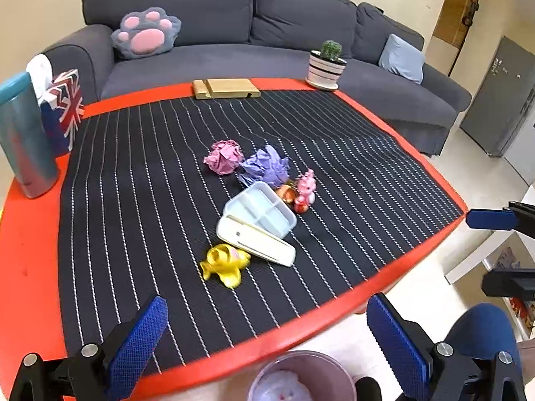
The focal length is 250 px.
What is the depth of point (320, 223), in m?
0.27
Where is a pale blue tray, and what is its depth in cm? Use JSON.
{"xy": [260, 209], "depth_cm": 24.0}
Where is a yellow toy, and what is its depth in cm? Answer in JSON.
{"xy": [224, 265], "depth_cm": 19.2}
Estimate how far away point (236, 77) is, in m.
0.63
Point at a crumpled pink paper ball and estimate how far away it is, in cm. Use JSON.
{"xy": [223, 156], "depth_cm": 26.1}
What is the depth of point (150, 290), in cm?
18.8
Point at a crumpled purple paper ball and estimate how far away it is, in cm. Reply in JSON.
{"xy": [264, 165], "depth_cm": 26.1}
